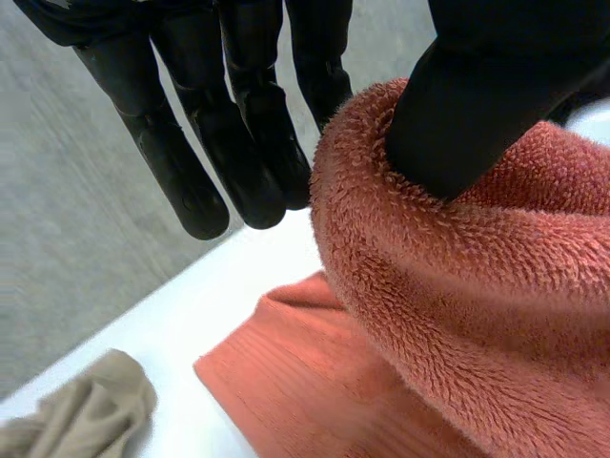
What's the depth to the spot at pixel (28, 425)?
30.1 cm, roughly.

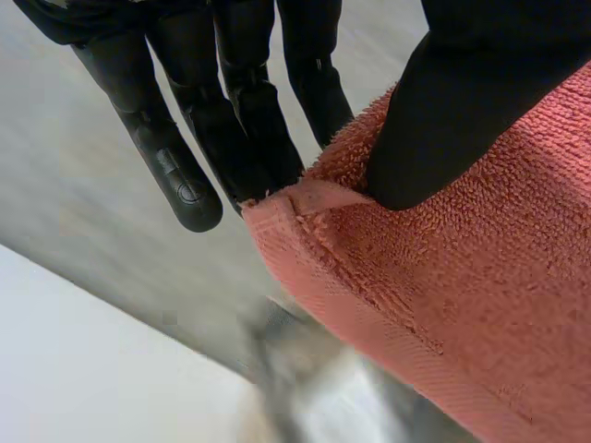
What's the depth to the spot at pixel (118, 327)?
51.8 cm, roughly.

